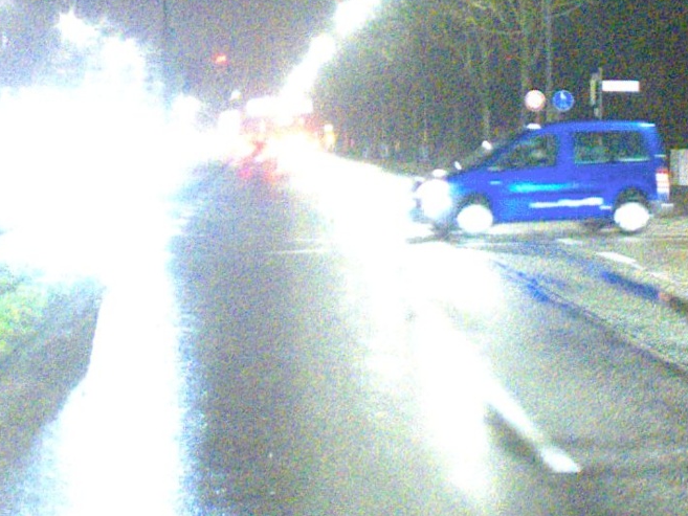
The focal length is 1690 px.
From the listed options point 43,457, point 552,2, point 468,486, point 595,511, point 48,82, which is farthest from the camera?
point 552,2

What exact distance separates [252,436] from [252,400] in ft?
3.59

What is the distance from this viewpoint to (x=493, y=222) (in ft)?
88.9

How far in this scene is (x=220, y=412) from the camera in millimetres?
10014

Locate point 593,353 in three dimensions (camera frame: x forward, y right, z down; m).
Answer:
(13.14, 1.92, 0.69)

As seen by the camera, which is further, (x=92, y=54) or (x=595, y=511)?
(x=92, y=54)

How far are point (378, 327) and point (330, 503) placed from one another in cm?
704

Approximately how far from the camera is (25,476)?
26.4ft

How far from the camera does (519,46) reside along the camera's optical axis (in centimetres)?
5283

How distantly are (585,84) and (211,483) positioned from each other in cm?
4596

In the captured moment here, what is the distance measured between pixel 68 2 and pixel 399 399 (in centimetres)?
3223

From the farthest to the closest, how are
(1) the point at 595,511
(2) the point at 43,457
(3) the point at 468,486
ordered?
1. (2) the point at 43,457
2. (3) the point at 468,486
3. (1) the point at 595,511

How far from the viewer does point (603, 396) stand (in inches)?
425

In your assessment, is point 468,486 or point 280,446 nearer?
point 468,486

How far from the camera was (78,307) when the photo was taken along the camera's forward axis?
15286 mm

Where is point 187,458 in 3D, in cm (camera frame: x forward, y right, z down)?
(854, -78, 96)

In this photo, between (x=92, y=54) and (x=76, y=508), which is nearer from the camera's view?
(x=76, y=508)

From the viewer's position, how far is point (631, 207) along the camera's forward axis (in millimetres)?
27554

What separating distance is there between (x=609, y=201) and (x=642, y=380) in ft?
53.1

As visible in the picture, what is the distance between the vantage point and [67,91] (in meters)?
41.6

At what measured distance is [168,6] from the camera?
4506cm

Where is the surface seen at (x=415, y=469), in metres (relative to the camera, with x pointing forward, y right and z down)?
(8.38, 0.35, 0.99)

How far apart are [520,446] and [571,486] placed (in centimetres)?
100
